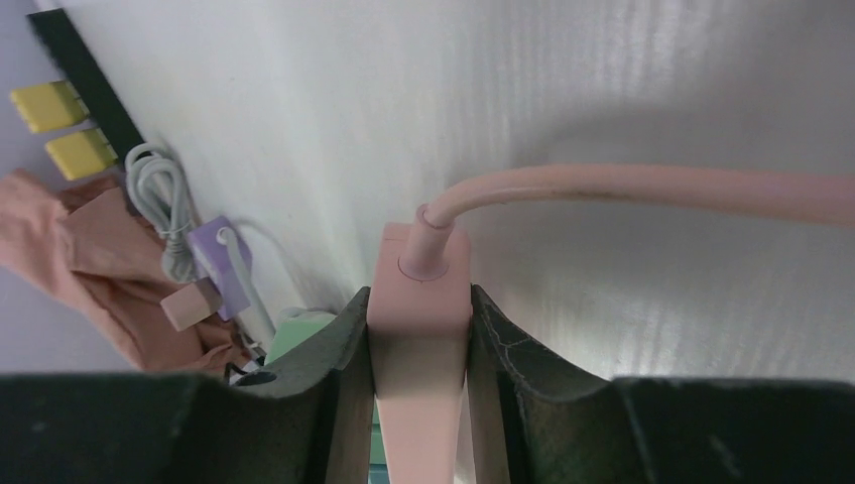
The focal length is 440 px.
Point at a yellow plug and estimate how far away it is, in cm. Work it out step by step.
Position in the image: (48, 106)
Edge pixels: (43, 84), (53, 129)
Apparent span = √((53 - 43)² + (129 - 84)²) = 46 px
Physical span ≈ 4.3 cm
Distance from the camera = focal length × physical span / apparent span = 440 × 4.3 / 46 = 41.1 cm
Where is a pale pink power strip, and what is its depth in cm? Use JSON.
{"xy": [419, 308], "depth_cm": 11.7}
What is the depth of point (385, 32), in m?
0.13
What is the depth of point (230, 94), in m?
0.24
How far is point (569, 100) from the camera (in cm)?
10.2
